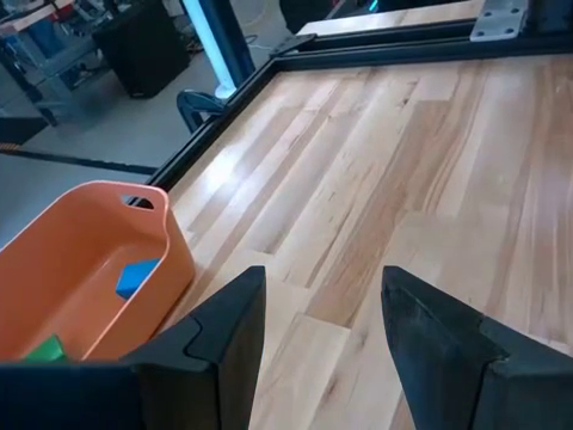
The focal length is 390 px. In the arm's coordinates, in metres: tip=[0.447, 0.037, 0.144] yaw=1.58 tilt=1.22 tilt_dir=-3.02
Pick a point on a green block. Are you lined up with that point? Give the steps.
Green block: pixel (53, 346)
Going straight down, the gripper lands: below the image
Error right in the image: about -0.250 m
Error up in the image: about 0.093 m
Image right, in the arm's axes = (cos(yaw), sin(yaw)) = (cos(1.58), sin(1.58)) = (-0.009, 1.000)
Image up, in the arm's axes = (-sin(yaw), cos(yaw)) = (-1.000, -0.009)
Move = error right * image right + error up * image up = -0.250 * (-0.009, 1.000) + 0.093 * (-1.000, -0.009) = (-0.091, -0.251) m
Goal = tip + move = (0.447, 0.037) + (-0.091, -0.251) = (0.356, -0.214) m
Length of the move = sqrt((-0.091)^2 + (-0.251)^2) = 0.267 m
Lined up (within 0.02 m)? 0.267 >= 0.02, so no
